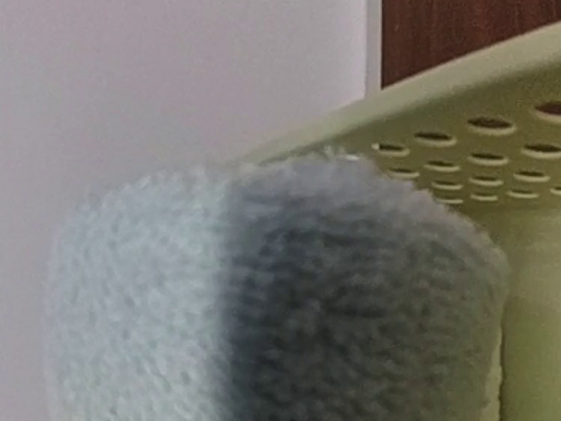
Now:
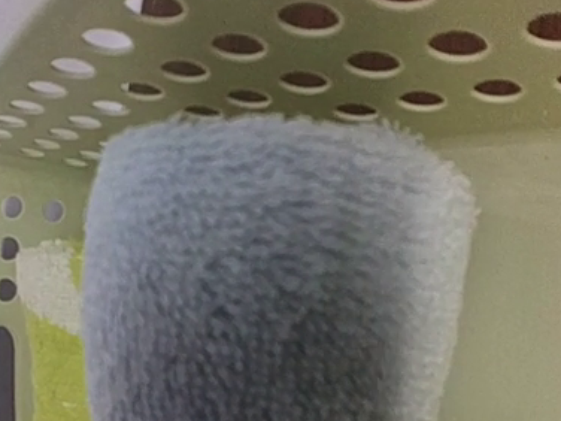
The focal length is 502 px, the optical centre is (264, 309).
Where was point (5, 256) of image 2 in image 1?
hidden
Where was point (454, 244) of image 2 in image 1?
moved
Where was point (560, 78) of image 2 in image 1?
on the gripper
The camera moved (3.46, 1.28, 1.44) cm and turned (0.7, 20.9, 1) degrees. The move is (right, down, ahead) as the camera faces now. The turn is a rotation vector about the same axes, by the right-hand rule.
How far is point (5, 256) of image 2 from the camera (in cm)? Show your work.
In image 1: hidden, so can't triangulate
Estimated depth ≈ 15.5 cm
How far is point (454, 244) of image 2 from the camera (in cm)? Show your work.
In image 1: it moved, so can't triangulate
Estimated depth ≈ 7.1 cm
